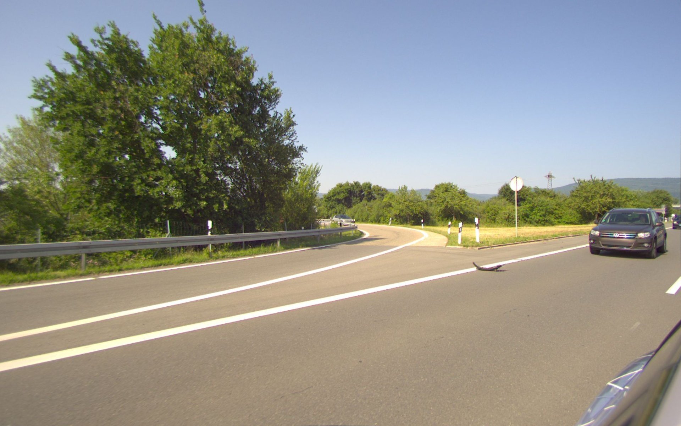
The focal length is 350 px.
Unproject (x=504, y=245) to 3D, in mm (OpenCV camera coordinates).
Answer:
(7398, 1557, 15420)

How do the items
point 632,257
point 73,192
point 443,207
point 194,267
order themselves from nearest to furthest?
point 194,267, point 632,257, point 73,192, point 443,207

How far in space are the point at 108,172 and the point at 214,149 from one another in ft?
13.9

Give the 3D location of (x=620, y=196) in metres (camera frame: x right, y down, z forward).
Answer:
(48.54, -2.04, 59.97)

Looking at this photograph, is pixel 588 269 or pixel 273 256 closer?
pixel 588 269

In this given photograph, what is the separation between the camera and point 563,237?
794 inches

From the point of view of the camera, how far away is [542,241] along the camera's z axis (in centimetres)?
1743

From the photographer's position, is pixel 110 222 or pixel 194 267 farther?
pixel 110 222

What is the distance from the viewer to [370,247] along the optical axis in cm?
1586

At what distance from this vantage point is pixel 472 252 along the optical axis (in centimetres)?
1288

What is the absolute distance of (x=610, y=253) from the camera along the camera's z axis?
41.7 feet

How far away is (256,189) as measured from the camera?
18.0 meters

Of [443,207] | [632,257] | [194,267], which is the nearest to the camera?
[194,267]

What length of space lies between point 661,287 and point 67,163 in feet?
58.4

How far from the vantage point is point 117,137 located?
1431cm

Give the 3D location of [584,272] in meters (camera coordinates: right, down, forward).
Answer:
(6.03, 1.49, 8.53)

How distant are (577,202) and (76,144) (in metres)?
74.2

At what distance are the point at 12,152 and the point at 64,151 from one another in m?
15.2

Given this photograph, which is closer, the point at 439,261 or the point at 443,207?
the point at 439,261

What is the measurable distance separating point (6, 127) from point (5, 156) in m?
4.42

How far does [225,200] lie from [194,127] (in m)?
3.85

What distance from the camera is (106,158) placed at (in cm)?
1354

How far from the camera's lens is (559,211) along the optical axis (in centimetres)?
6665
